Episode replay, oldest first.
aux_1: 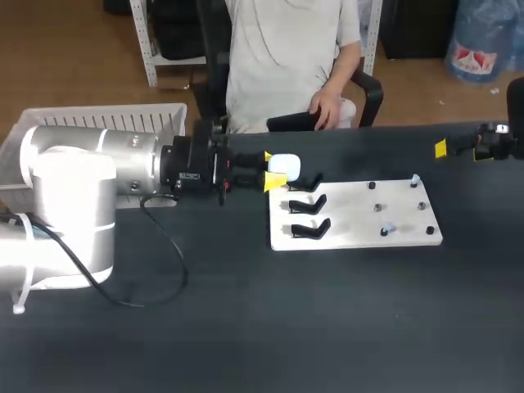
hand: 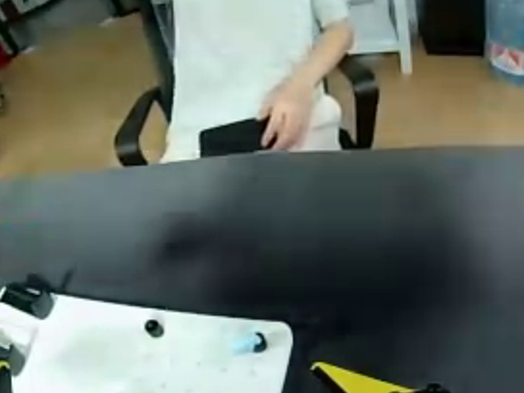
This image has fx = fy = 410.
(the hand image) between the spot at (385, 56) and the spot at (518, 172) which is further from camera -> spot at (385, 56)
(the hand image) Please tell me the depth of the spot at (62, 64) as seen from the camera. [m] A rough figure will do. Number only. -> 3.2
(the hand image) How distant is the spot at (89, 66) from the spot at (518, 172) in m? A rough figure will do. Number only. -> 3.2
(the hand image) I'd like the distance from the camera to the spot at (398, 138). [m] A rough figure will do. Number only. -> 1.5
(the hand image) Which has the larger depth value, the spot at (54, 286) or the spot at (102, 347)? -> spot at (54, 286)
